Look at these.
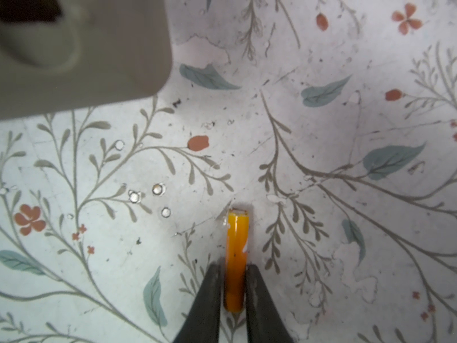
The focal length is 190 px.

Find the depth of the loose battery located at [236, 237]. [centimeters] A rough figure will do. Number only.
9
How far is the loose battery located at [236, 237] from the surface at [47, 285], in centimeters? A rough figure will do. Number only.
10
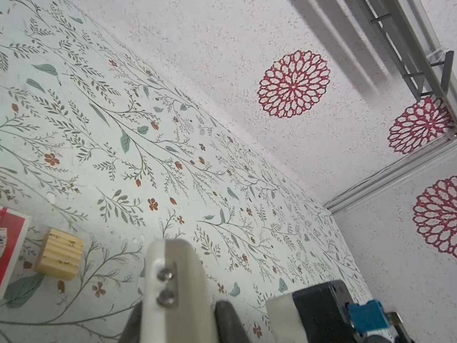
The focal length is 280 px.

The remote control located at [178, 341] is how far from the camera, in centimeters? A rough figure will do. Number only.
7
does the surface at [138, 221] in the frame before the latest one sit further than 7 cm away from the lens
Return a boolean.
True
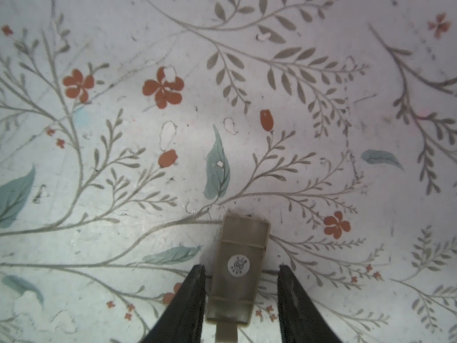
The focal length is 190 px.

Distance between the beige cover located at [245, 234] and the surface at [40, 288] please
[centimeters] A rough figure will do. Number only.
10
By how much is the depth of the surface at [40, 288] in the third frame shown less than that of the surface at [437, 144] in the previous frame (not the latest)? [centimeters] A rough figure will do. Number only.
79
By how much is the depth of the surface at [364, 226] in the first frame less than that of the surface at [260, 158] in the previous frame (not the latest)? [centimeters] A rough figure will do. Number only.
66
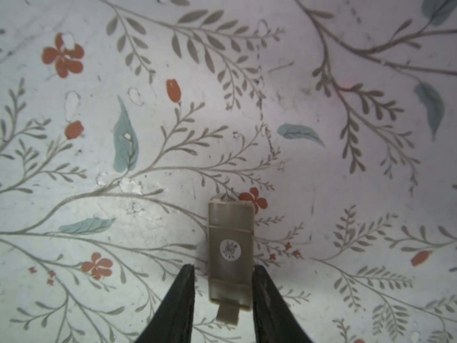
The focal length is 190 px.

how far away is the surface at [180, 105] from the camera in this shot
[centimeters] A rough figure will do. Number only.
9
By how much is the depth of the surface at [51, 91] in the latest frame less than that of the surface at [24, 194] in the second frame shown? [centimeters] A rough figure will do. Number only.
13
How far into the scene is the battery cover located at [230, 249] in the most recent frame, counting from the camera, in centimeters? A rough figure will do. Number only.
10
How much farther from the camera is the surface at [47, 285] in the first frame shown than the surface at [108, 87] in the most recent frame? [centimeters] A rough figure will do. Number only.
2
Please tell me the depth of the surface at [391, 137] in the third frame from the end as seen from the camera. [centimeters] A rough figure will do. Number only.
88
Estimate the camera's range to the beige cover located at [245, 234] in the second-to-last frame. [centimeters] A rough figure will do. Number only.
10
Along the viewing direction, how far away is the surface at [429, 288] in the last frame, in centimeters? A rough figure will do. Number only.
12
